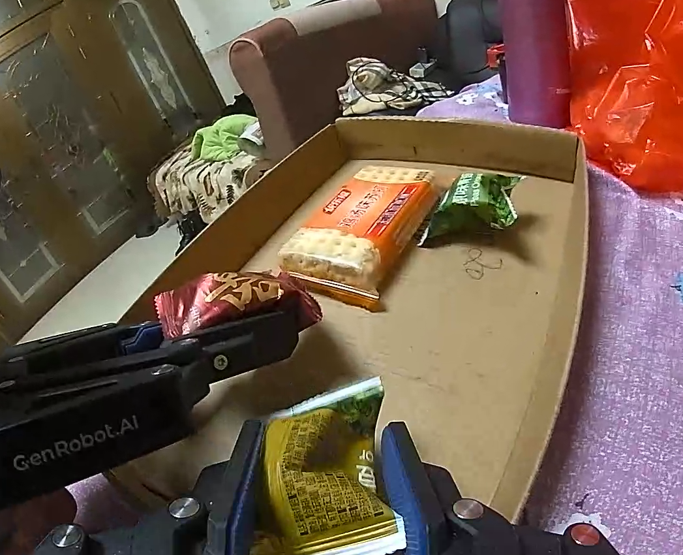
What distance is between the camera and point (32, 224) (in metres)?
2.182

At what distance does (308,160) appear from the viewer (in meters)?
0.311

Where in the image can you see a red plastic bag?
(680, 53)

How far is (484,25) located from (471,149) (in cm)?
138.1

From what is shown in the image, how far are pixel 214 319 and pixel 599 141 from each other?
0.277 metres

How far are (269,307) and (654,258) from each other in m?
0.206

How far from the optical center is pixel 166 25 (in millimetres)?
2488

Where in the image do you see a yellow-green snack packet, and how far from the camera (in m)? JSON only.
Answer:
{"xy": [321, 490], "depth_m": 0.094}

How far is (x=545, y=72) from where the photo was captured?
29.0cm

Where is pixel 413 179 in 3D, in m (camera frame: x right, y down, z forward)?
(0.045, -0.063, 0.246)

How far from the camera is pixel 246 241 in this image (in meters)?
0.267

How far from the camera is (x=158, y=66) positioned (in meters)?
2.571

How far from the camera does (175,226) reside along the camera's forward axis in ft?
8.296

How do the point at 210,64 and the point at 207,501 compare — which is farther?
the point at 210,64

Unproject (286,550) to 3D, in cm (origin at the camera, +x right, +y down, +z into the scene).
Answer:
(-1.3, 6.8, 8.4)

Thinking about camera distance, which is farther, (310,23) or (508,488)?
(310,23)

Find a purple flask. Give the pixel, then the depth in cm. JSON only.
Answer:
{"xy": [530, 14], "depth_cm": 26.5}

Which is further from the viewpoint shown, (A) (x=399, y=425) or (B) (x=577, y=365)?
(B) (x=577, y=365)

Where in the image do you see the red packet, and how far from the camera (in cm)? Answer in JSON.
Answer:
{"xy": [229, 301], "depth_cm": 14.4}

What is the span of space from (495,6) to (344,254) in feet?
5.077

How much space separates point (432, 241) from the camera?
225 mm
